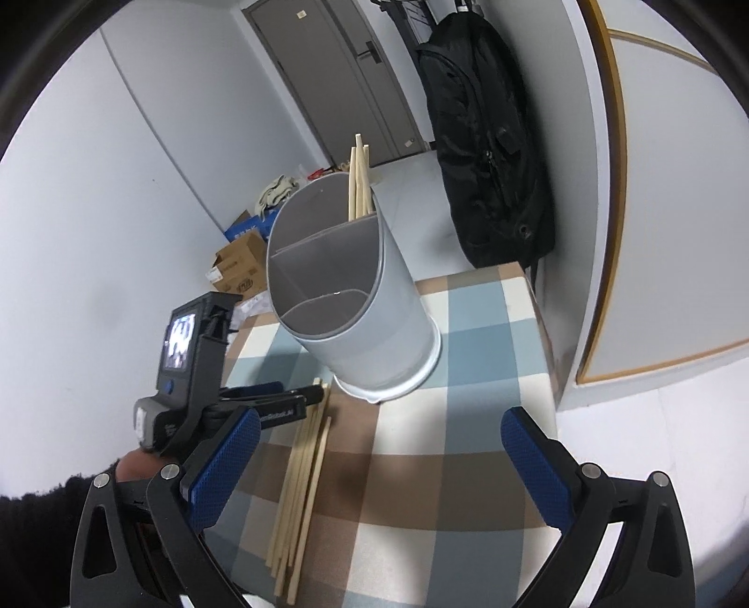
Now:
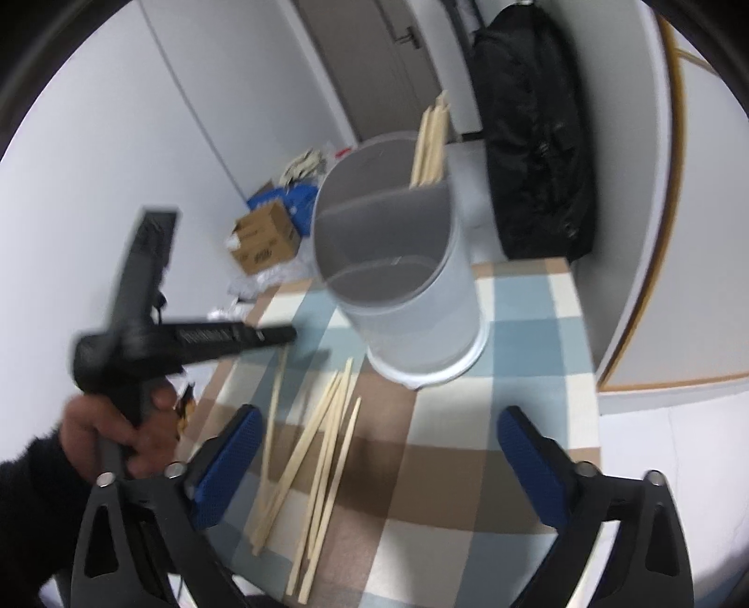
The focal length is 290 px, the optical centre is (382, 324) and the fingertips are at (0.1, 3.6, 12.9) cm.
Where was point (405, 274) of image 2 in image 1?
[348, 302]
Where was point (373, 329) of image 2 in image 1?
[328, 354]
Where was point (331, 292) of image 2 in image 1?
[285, 326]
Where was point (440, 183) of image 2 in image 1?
[371, 215]
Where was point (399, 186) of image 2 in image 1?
[339, 222]
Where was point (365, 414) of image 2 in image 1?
[335, 430]
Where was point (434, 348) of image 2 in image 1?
[386, 366]
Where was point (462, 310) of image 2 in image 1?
[406, 329]
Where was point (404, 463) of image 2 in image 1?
[371, 472]
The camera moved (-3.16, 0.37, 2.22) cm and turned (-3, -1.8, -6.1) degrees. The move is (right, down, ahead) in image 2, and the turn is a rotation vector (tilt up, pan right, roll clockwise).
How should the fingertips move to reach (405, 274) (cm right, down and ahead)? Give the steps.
In image 1: (348, 302)
Lens distortion: small
Without the rotation = (348, 302) rotated by (3, 1.8, 6.1) degrees = (360, 284)
Shift in x = 360 - 405 = -45 px
Pixels from centre = 360 - 382 = -22 px
Depth = (focal length * move right - pixels from centre * move ahead) / shift = (290 * (-3.16) - (-22) * 2.22) / (-45) = (-916.4 - (-48.84)) / (-45) = -867.56 / (-45) = 19.3 cm
Right of the camera = (x - centre x) * depth / focal length = (405 - 382) * 19.3 / 290 = 1.5 cm
Down from the camera = (y - centre y) * depth / focal length = (274 - 324) * 19.3 / 290 = -3.3 cm
From the fingertips = (right, down, depth) - fingertips = (1.5, -3.3, 19.3) - (0.1, 3.6, 12.9) = (1.4, -6.9, 6.4) cm
If I closed now, would that point be between the fingertips? no
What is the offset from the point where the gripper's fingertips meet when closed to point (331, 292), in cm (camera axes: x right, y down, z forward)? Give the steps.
In image 1: (285, 326)
Lens distortion: too large to triangulate
Estimated depth ~ 19.3 cm
Right of the camera = (x - centre x) * depth / focal length = (331 - 382) * 19.3 / 290 = -3.4 cm
Down from the camera = (y - centre y) * depth / focal length = (292 - 324) * 19.3 / 290 = -2.1 cm
From the fingertips = (right, down, depth) - fingertips = (-3.4, -2.1, 19.3) - (0.1, 3.6, 12.9) = (-3.5, -5.7, 6.4) cm
If I closed now, would that point be between the fingertips? no
